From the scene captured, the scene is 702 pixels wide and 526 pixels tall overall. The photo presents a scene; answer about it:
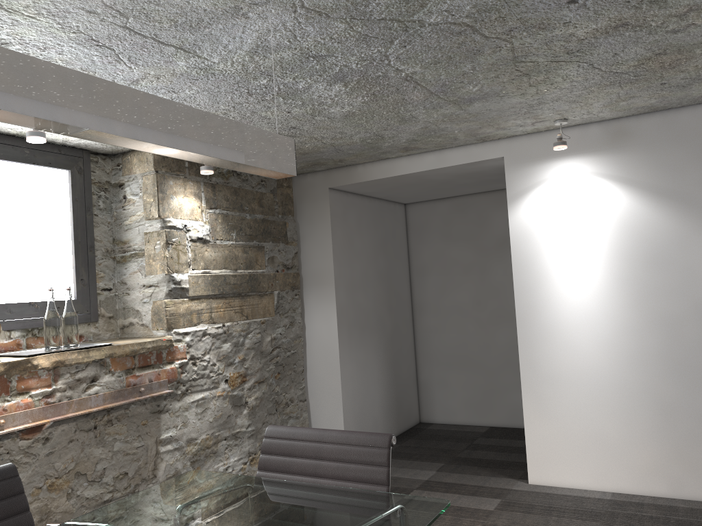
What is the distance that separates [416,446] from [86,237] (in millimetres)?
2890

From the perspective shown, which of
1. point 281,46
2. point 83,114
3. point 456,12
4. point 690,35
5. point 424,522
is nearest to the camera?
point 83,114

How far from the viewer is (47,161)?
126 inches

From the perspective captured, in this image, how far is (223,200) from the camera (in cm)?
384

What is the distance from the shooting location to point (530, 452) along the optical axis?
3.73m

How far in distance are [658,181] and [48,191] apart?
332 centimetres

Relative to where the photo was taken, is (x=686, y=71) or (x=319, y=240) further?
(x=319, y=240)

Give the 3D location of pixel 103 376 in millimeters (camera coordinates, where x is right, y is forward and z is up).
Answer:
(-1202, 2958, -552)

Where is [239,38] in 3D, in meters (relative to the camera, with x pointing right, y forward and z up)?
(-0.38, 2.06, 0.76)

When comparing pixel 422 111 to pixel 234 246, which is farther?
pixel 234 246

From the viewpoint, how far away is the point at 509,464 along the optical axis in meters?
4.15

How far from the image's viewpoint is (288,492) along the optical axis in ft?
5.68

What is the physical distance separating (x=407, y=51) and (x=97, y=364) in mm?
2032

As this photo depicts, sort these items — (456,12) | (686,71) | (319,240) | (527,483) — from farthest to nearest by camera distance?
(319,240), (527,483), (686,71), (456,12)

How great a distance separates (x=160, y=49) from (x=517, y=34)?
1264 mm

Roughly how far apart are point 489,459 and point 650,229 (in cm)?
194

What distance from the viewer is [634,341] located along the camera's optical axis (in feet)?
11.3

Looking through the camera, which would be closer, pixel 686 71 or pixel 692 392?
pixel 686 71

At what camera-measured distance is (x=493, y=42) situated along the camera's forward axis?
2242 mm

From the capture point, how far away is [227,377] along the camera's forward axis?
374cm

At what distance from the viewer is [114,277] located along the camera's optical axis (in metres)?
3.51

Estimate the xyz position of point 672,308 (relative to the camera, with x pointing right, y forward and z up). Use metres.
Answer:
(1.77, 3.36, -0.25)

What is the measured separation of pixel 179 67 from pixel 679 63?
2.09 meters
